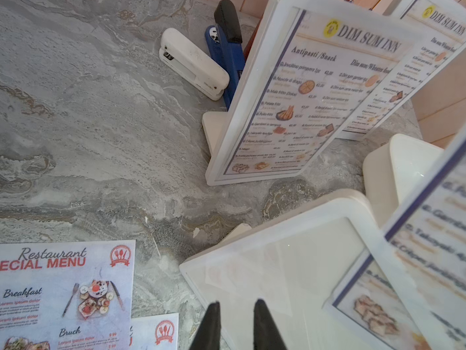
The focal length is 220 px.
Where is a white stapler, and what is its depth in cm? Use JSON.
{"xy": [181, 55], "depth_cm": 30.4}
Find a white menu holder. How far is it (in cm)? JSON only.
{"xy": [422, 7], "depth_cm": 25.6}
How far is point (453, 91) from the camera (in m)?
0.579
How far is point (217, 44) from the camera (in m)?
0.366
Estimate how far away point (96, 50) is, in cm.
29.2
